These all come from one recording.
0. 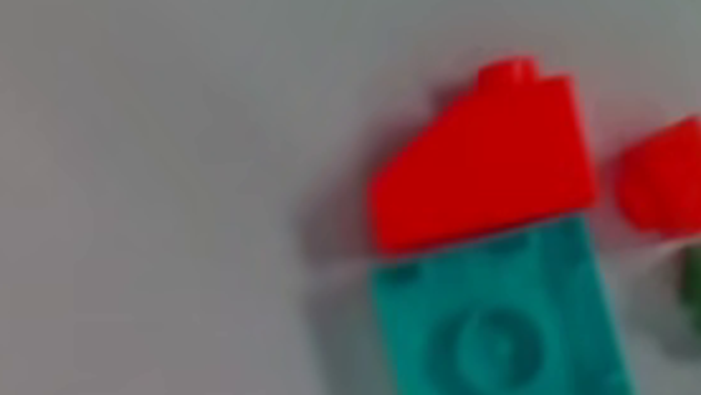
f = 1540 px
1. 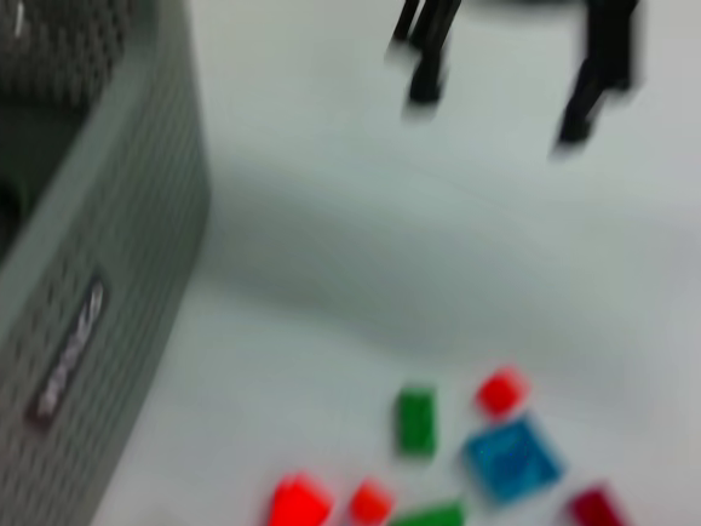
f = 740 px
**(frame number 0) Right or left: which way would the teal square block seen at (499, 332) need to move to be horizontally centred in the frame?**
left

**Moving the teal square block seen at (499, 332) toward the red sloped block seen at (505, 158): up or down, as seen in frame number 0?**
up

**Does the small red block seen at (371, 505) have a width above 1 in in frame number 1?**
no

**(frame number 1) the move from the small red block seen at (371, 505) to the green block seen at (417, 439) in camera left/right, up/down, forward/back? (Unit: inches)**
right: 0.9 in, up: 0.9 in and forward: 0.7 in

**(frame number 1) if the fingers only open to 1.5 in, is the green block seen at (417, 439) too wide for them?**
no

